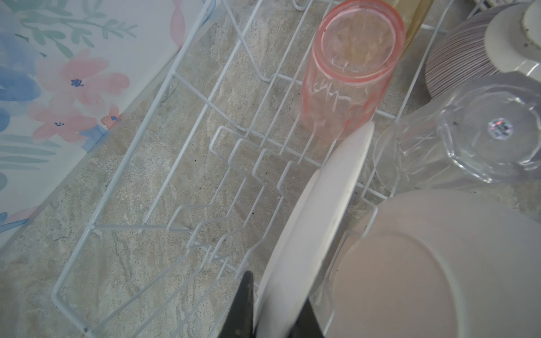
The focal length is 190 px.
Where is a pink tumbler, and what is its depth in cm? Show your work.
Location: (357, 47)
Endpoints: (311, 51), (388, 84)
Size in pixels = √((388 - 311)² + (84 - 51)²) = 84 px
Real size ≈ 6.4 cm
Distance from the camera = focal length × real size / size in pixels = 190 × 6.4 / 84 = 14.5 cm
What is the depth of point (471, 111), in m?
0.12
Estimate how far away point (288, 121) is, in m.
0.26
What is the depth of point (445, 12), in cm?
23.5
